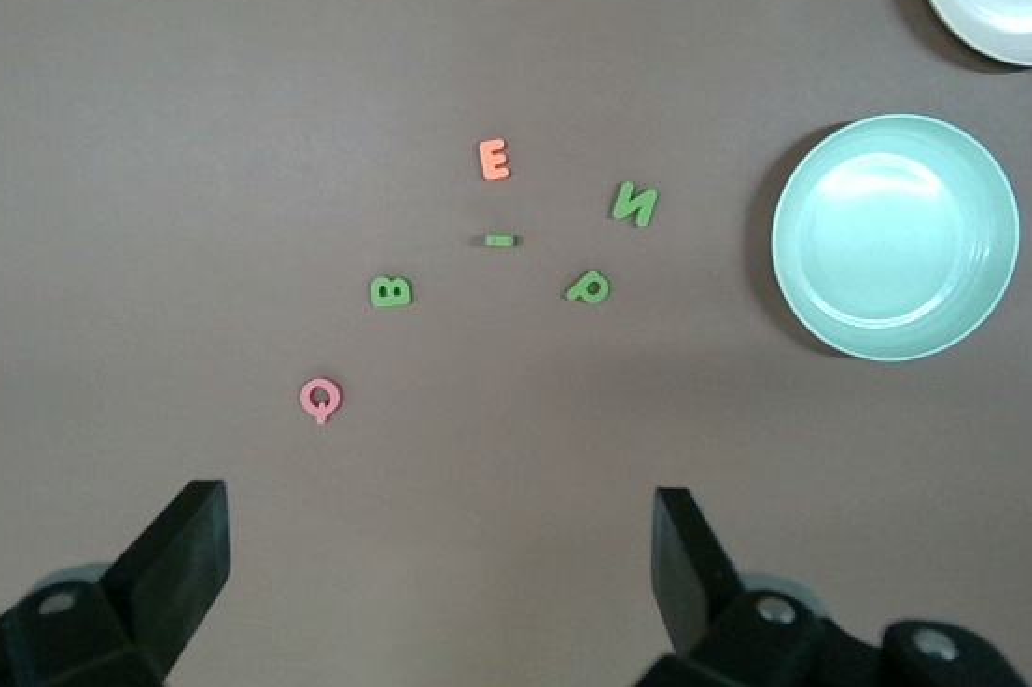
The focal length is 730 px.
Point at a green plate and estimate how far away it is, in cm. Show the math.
Position in the image: (898, 223)
Edges: (773, 238), (1018, 238)
Size in pixels = 1018 - 773 = 245 px
True size ≈ 19.3 cm
Depth = focal length × true size / size in pixels = 730 × 19.3 / 245 = 57.5 cm
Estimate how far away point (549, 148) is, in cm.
59.7
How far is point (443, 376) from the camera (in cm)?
61.3
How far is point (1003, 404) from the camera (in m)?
0.61
